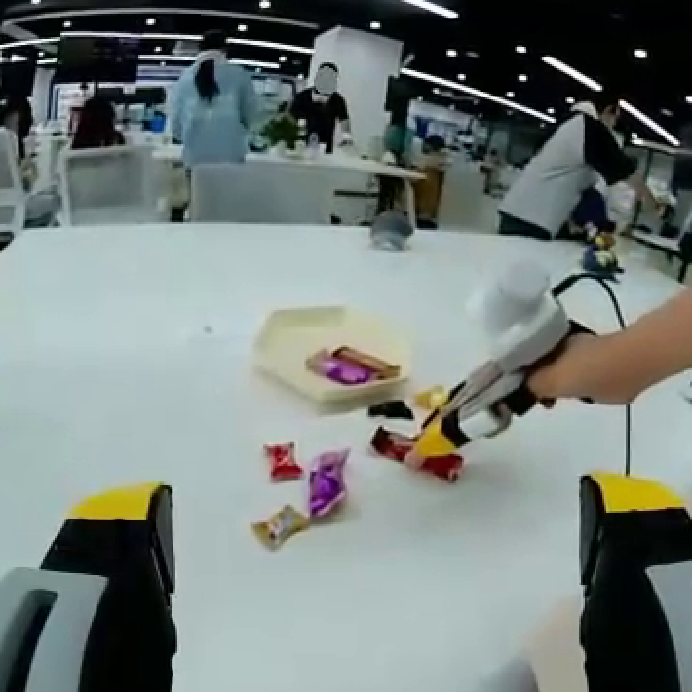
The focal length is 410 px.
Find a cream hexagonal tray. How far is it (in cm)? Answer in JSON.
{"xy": [293, 336], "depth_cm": 57.6}
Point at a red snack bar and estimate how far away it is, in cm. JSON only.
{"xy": [392, 445], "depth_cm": 40.1}
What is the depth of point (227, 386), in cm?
45.3
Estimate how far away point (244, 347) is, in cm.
54.0
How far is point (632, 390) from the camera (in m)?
0.275
